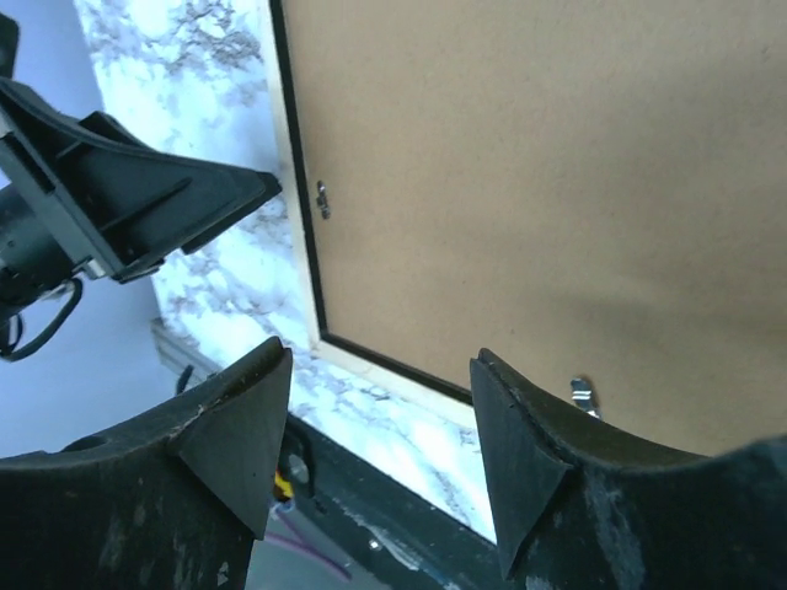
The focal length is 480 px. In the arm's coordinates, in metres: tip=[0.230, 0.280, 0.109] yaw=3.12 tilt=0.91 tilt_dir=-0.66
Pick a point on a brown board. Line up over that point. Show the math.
Brown board: pixel (553, 175)
Spot straight below the gripper: (532, 289)
Gap right in the picture ≈ 0.006 m
Gap up in the picture ≈ 0.048 m
Picture right, in the arm's axes = (cos(yaw), sin(yaw)) = (cos(3.12), sin(3.12)) = (-1.000, 0.022)
Picture up, in the arm's axes = (-sin(yaw), cos(yaw)) = (-0.022, -1.000)
Move = gap right * picture right + gap up * picture up = 0.006 * (-1.000, 0.022) + 0.048 * (-0.022, -1.000) = (-0.007, -0.048) m
Goal = tip + move = (0.230, 0.280) + (-0.007, -0.048) = (0.223, 0.232) m
Length of the move = sqrt((-0.007)^2 + (-0.048)^2) = 0.049 m
Lined up before moving (within 0.02 m)? 0.049 >= 0.02, so no
